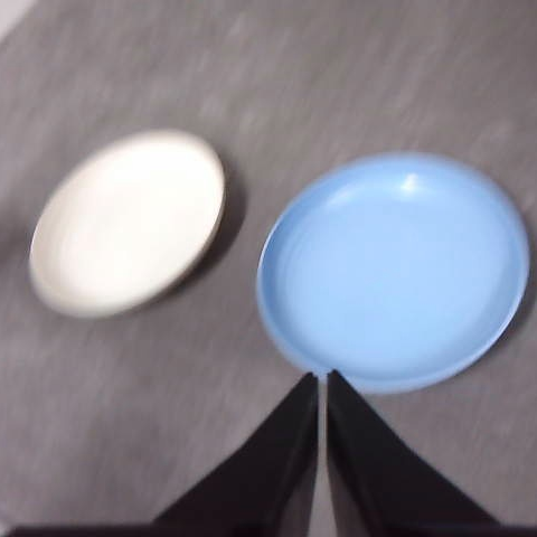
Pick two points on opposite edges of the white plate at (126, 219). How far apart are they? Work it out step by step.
Physical span ≈ 19.8 cm
Edge pixels: (31, 281), (221, 167)
Span in the image = √((221 − 31)² + (281 − 167)²) = 222 px
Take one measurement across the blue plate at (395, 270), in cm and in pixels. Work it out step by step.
Physical span ≈ 19.8 cm
Edge pixels: (274, 225), (511, 317)
Span in the image = √((511 − 274)² + (317 − 225)²) = 254 px
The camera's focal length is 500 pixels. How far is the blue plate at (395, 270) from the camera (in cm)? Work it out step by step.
Distance = focal length × physical span / span in the image = 500 × 19.8 / 254 = 39.0 cm
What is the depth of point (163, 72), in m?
0.61
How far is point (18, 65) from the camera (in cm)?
71.0
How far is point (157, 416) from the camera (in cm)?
39.4
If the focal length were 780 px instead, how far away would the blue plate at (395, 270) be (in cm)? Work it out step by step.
Distance = focal length × physical span / span in the image = 780 × 19.8 / 254 = 60.8 cm
